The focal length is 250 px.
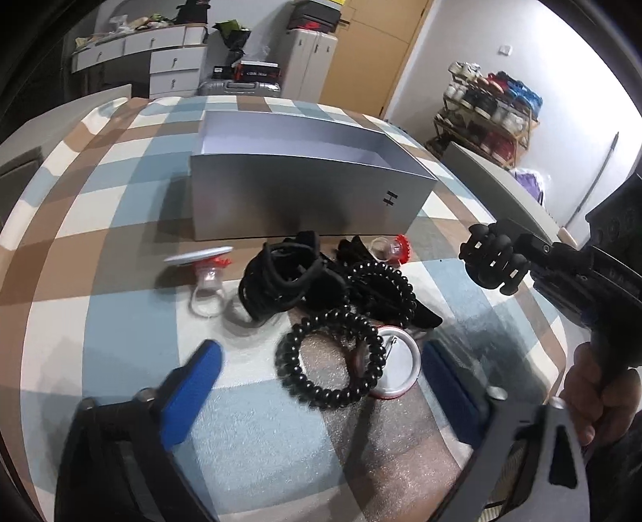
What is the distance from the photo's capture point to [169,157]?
21.8 cm

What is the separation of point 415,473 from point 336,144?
0.274m

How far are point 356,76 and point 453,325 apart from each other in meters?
2.404

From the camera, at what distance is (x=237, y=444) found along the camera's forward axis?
84 millimetres

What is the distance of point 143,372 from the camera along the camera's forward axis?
0.091m

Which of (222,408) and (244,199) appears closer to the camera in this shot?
(222,408)

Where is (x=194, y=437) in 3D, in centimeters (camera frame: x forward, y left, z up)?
(8.0, 5.8, -7.9)

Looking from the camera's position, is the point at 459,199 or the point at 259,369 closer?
the point at 259,369

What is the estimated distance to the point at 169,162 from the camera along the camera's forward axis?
213mm

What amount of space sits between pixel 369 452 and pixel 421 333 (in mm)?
87

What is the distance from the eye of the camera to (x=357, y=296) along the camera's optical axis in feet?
0.493

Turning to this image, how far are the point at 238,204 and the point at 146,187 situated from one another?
0.115m

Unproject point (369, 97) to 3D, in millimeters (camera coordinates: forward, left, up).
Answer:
(2015, -465, 1607)

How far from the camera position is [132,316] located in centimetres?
10.7

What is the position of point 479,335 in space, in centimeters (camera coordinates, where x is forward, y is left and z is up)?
(16.8, -13.2, -6.0)

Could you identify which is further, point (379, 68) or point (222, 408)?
point (379, 68)

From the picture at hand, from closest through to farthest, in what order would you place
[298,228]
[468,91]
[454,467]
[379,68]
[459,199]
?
[454,467]
[298,228]
[459,199]
[468,91]
[379,68]

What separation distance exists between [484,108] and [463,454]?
166.4cm

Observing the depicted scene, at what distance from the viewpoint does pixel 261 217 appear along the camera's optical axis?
6.44 inches

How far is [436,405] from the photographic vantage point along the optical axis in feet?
0.394

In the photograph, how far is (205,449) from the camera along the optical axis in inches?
3.06

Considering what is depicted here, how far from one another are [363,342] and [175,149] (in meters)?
0.280

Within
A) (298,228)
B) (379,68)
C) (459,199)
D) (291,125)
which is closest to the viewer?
(298,228)
